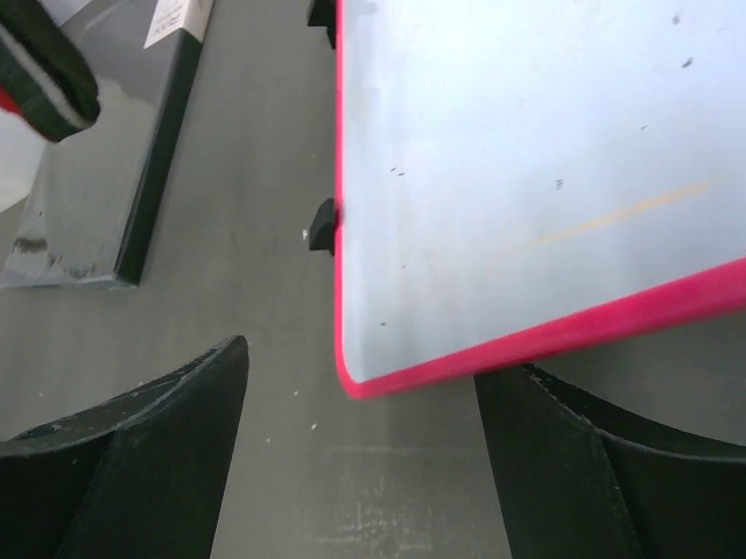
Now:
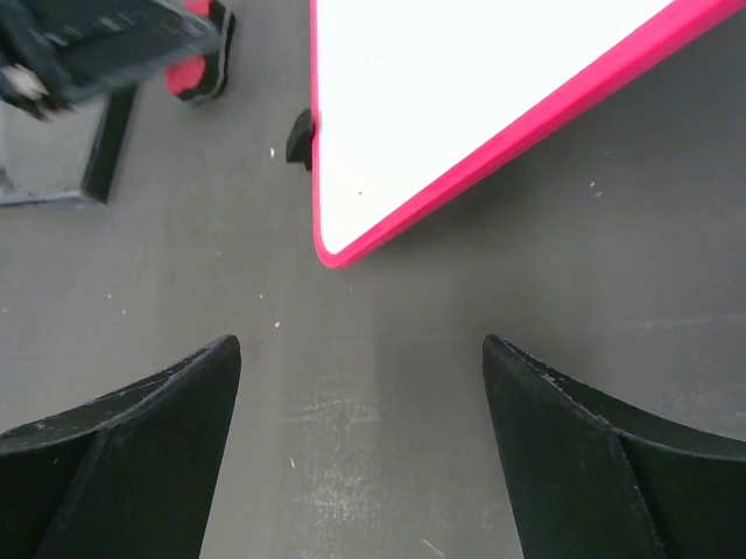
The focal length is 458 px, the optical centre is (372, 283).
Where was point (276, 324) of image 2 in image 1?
[313, 425]
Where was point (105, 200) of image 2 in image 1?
[138, 282]
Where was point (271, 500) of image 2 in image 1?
out of view
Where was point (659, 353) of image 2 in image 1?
out of view
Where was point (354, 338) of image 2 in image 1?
[398, 449]
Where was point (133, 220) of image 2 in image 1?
[164, 302]
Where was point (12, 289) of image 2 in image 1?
[49, 369]
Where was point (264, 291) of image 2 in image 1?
[297, 388]
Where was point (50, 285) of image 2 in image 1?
[84, 368]
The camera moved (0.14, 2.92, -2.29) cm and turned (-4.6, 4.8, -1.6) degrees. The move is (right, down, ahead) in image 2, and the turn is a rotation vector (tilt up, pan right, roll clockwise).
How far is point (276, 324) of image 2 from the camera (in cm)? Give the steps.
Match in image 1: (313, 425)
Lens distortion: small
Without the rotation = (313, 425) rotated by (4.6, -4.8, 1.6) degrees = (272, 385)
Parallax in y = 385 - 324 = 61 px
Pixels from centre = 385 - 283 = 102 px
Depth = (focal length * move down - pixels from centre * move ahead) / parallax = (458 * 2.92 - 102 * (-2.29)) / 61 = (1337.36 - (-233.58)) / 61 = 1570.94 / 61 = 25.8 cm
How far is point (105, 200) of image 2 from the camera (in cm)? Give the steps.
Match in image 1: (138, 282)
Lens distortion: small
Without the rotation = (138, 282) rotated by (4.6, -4.8, 1.6) degrees = (87, 237)
Parallax in y = 237 - 200 = 37 px
Pixels from centre = 237 - 283 = -46 px
Depth = (focal length * move down - pixels from centre * move ahead) / parallax = (458 * 2.92 - (-46) * (-2.29)) / 37 = (1337.36 - 105.34) / 37 = 1232.02 / 37 = 33.3 cm
